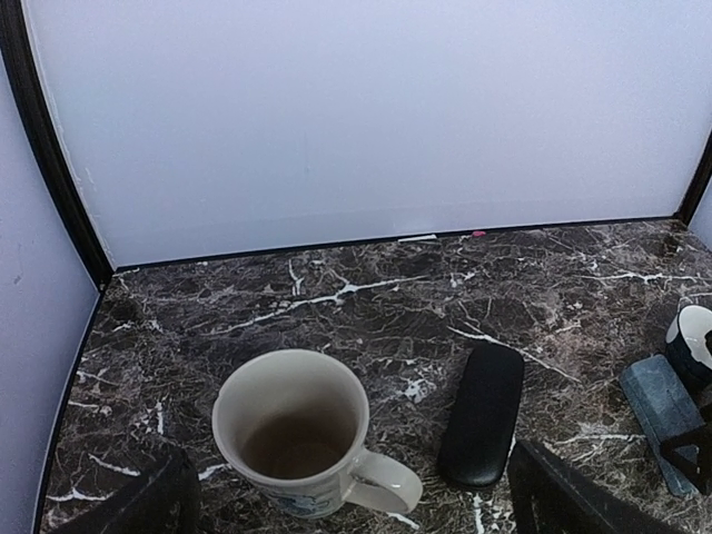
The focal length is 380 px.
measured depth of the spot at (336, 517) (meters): 0.276
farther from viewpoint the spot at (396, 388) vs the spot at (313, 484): spot at (396, 388)
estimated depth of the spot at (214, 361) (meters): 0.403
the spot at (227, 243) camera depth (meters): 0.555
